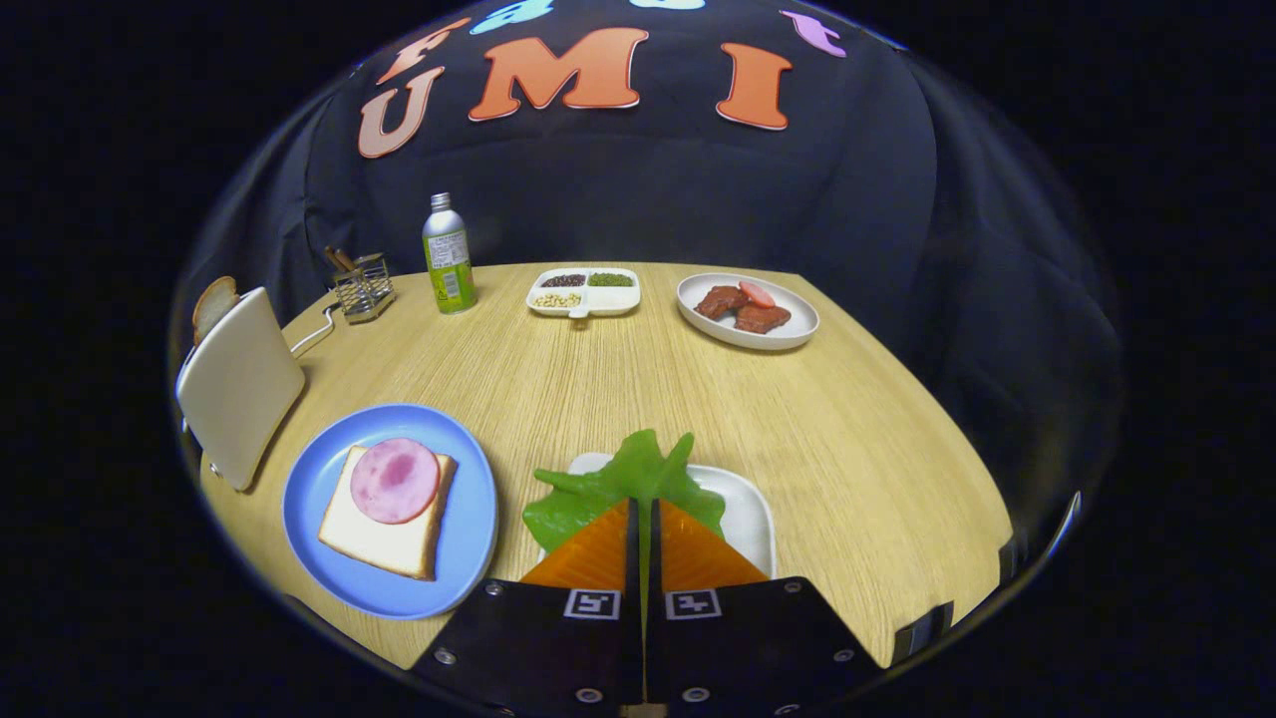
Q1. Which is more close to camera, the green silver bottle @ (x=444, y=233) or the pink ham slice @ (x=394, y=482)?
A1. The pink ham slice.

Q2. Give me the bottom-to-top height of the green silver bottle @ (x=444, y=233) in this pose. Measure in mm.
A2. 193 mm.

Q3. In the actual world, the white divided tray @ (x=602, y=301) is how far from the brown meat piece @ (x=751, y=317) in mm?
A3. 206 mm.

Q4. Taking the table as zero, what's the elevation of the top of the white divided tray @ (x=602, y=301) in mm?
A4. 19 mm.

